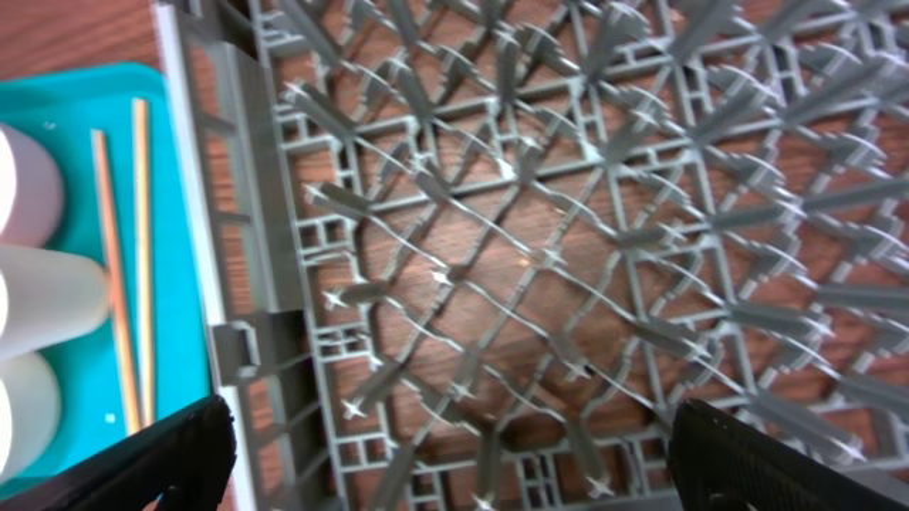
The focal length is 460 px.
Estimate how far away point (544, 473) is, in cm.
28.5
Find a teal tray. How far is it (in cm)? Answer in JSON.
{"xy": [54, 105], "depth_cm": 34.5}
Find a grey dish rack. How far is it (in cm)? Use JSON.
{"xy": [818, 36], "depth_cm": 27.4}
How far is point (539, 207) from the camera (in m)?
0.293
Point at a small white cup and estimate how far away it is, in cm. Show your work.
Position in the image: (54, 298)
Edge pixels: (54, 251), (54, 342)
Span in pixels = 342 - 251 = 91 px
True span ≈ 5.8 cm
Distance from the camera = focal length · true span / span in pixels = 460 · 5.8 / 91 = 29.3 cm
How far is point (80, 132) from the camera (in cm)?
34.2
